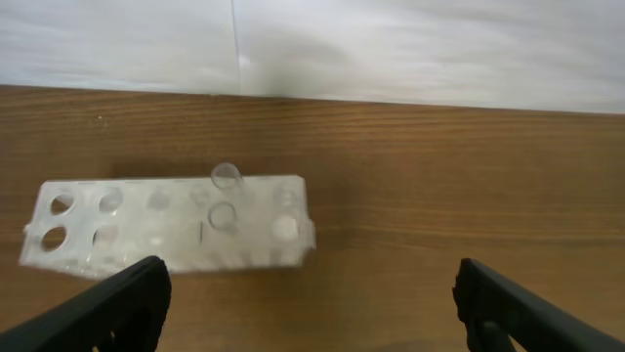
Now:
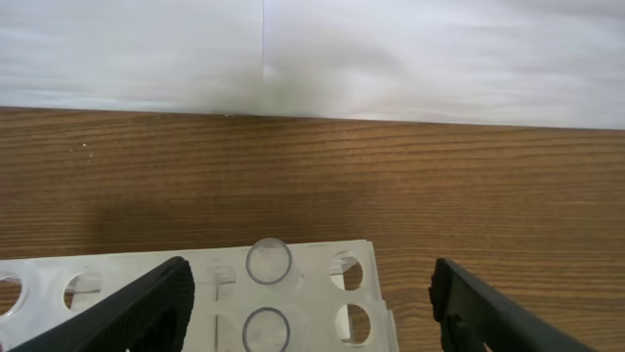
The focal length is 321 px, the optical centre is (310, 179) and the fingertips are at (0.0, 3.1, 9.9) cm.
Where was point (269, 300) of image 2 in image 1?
[224, 198]
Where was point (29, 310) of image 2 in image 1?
[78, 213]
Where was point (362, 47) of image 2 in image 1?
[314, 43]
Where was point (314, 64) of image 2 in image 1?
[279, 56]
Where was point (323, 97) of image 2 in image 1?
[289, 82]
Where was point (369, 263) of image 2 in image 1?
[300, 192]
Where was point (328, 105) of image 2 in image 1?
[294, 88]
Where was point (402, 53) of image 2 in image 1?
[346, 47]
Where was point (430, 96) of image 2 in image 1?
[374, 81]
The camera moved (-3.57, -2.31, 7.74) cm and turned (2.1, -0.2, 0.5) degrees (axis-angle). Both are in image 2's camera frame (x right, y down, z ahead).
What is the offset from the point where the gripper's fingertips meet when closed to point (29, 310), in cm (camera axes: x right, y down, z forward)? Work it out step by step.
Same point in image 1: (78, 213)
Lens distortion: small
Without the rotation = (78, 213) rotated by (-2.1, 0.2, -0.5) degrees = (79, 227)
Disparity in y = 227 − 310 = -83 px
Pixels from centre = 227 − 179 = 48 px
Depth = (focal length × move down − pixels from centre × move ahead) / disparity = (321 × (-2.31) − 48 × 7.74) / (-83) = (-741.51 − 371.52) / (-83) = -1113.03 / (-83) = 13.4 cm
Right of the camera = (x − centre x) × depth / focal length = (29 − 310) × 13.4 / 321 = -11.7 cm
Down from the camera = (y − centre y) × depth / focal length = (310 − 179) × 13.4 / 321 = 5.5 cm
From the fingertips = (right, down, depth) − fingertips = (-11.7, 5.5, 13.4) − (0.0, 3.1, 9.9) = (-11.7, 2.4, 3.5) cm
Would closing now pinch that exact spot? no
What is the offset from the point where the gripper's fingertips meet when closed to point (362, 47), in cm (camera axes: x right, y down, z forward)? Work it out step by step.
Same point in image 1: (314, 43)
Lens distortion: small
Without the rotation = (314, 43) rotated by (-2.1, 0.2, -0.5) degrees = (314, 57)
Disparity in x = 314 − 362 = -48 px
Pixels from centre = 314 − 310 = 4 px
Depth = (focal length × move right − pixels from centre × move ahead) / disparity = (321 × (-3.57) − 4 × 7.74) / (-48) = (-1145.97 − 30.96) / (-48) = -1176.93 / (-48) = 24.5 cm
Right of the camera = (x − centre x) × depth / focal length = (362 − 310) × 24.5 / 321 = 4.0 cm
Down from the camera = (y − centre y) × depth / focal length = (47 − 179) × 24.5 / 321 = -10.1 cm
From the fingertips = (right, down, depth) − fingertips = (4.0, -10.1, 24.5) − (0.0, 3.1, 9.9) = (4.0, -13.2, 14.6) cm
Would closing now pinch that exact spot? no
